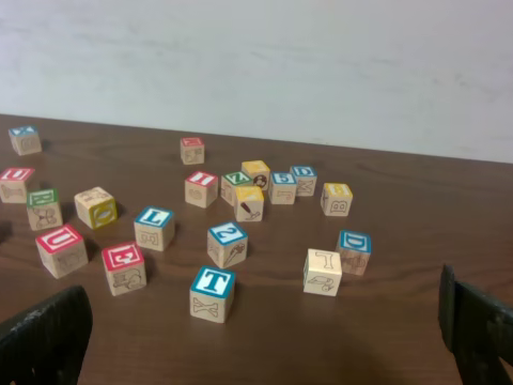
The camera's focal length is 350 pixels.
Taking 100 mm as the threshold, is the red-lettered block at (124, 266) beyond it from the camera?
[A] No
[B] Yes
Answer: B
Taking 380 mm as the threshold, is the surface at (45, 142) beyond it from the camera?
[A] Yes
[B] No
Answer: A
Taking 260 mm as the threshold, is the surface at (44, 176) beyond it from the camera?
[A] Yes
[B] No
Answer: A
Taking 200 mm as the threshold, is the surface at (12, 306) beyond it from the camera?
[A] Yes
[B] No
Answer: A
Taking 460 mm as the threshold, is the surface at (122, 76) beyond it from the camera?
[A] Yes
[B] No
Answer: A
Taking 580 mm as the threshold, is the surface at (145, 284) beyond it from the camera?
[A] No
[B] Yes
Answer: A
